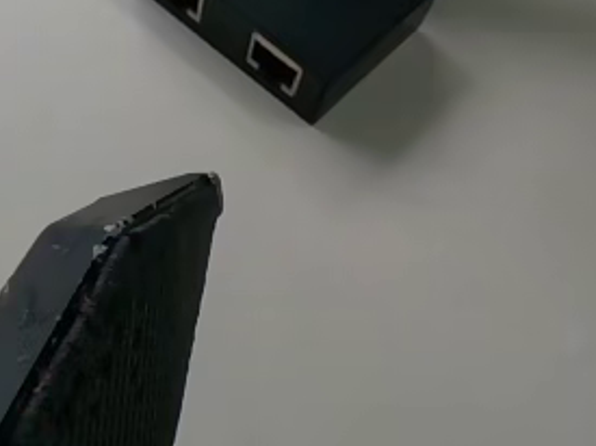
I want to know how far the spot at pixel 581,57 is from the spot at pixel 96,373. In centimeters, please. No need to be exact. Digits only.
17
Which is farther out, the spot at pixel 581,57 or the spot at pixel 96,373?
spot at pixel 581,57
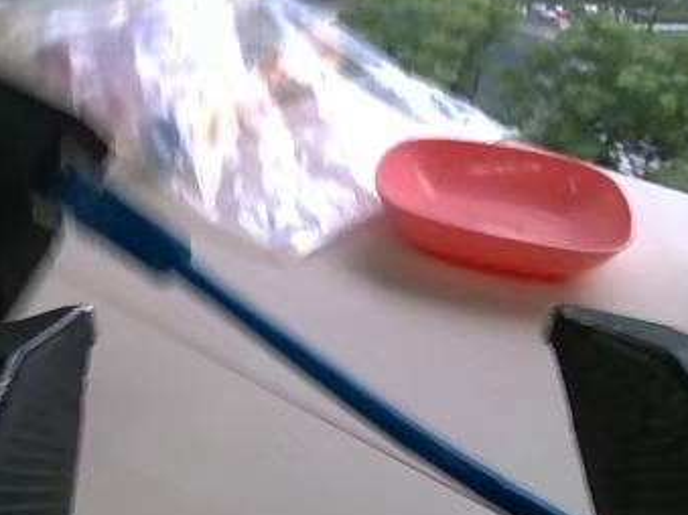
I want to know how far the spot at pixel 297,280 is from the spot at pixel 11,167. In centimeters, please. No need to be exact. Digits only.
29
Which is farther out, the spot at pixel 297,280 or the spot at pixel 463,191?
spot at pixel 463,191
